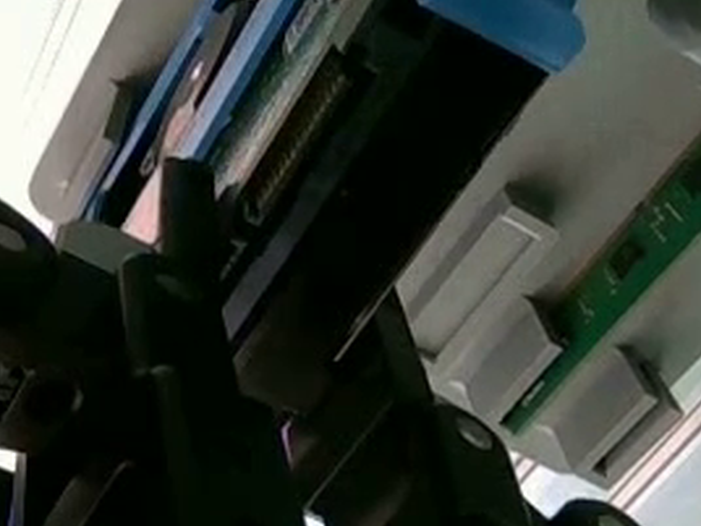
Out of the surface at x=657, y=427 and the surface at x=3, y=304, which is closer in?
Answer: surface at x=3, y=304
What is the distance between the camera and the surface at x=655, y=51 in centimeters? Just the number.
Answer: 29.1
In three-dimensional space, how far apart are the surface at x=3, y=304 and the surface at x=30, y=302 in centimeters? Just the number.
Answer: 0.4
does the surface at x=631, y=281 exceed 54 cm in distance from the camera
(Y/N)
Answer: N.
